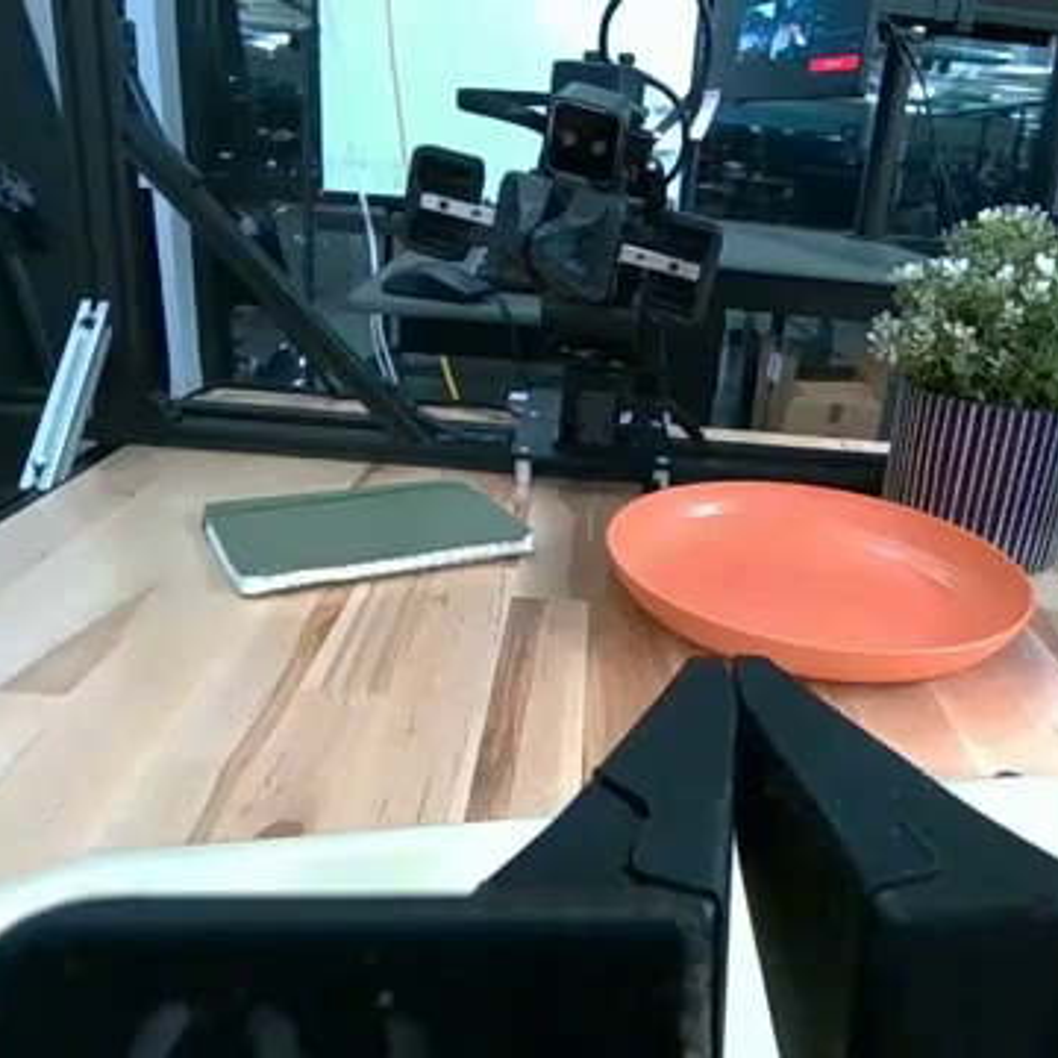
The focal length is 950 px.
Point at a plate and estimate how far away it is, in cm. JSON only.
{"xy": [800, 574], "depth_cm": 62.3}
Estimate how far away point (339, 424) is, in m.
0.778
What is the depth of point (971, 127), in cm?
366.0
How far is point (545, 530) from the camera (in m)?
0.652
